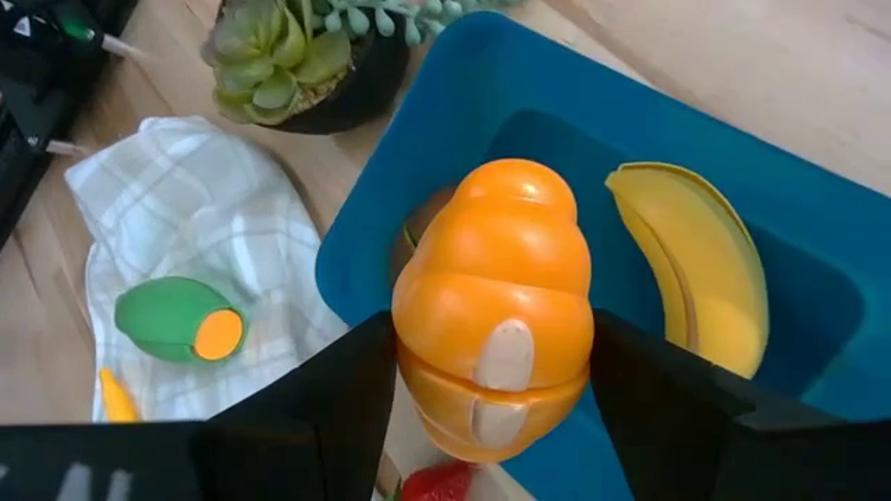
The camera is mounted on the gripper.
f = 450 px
From the camera's view, which way, right or left, would the gripper need to slide to meet the yellow banana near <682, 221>? Answer: right
A scanner reads this picture one horizontal line at a time, beginning with the bottom line. Which of the red strawberry near <440, 482> or the yellow banana does it reach first? Answer: the red strawberry
Quick one: tapping the red strawberry near <440, 482> to move it farther from the yellow banana. right or left side, as seen in the image? Answer: right
